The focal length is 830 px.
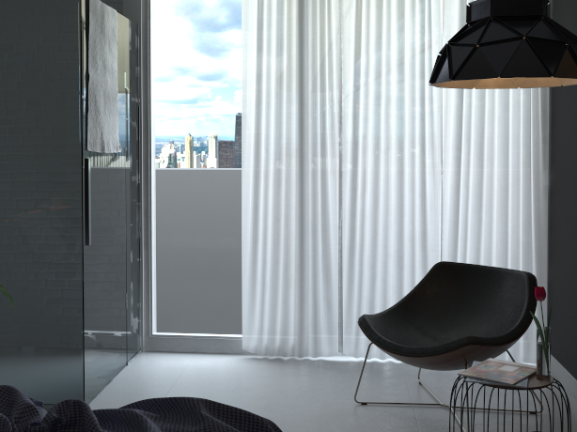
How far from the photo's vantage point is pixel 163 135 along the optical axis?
17.4 feet

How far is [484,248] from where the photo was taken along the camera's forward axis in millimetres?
5124

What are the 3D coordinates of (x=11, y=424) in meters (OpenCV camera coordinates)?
(-0.72, 0.54, 2.13)

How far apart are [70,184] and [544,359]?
2332 millimetres

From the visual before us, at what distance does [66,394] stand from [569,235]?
9.19 ft

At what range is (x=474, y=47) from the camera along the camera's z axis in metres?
3.00

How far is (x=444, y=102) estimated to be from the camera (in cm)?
504

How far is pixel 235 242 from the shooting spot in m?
5.33

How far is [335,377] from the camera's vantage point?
4.84m

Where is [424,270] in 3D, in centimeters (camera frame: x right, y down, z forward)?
(82, 32, 510)

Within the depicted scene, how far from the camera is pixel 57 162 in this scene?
4.08 metres

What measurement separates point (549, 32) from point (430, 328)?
195 centimetres

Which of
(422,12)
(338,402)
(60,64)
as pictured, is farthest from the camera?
(422,12)

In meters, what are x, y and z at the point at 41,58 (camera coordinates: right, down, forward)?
(-1.23, -0.78, 4.04)

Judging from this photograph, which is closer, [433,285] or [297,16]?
[433,285]

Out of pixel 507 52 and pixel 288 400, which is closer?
pixel 507 52

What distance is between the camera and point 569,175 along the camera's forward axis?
459 centimetres

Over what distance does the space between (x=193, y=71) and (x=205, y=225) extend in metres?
0.99

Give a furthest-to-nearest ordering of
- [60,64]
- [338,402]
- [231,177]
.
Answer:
[231,177], [338,402], [60,64]

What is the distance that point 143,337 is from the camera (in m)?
5.34

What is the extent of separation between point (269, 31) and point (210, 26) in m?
0.41

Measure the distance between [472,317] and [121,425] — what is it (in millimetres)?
2664

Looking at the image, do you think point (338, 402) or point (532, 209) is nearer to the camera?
point (338, 402)
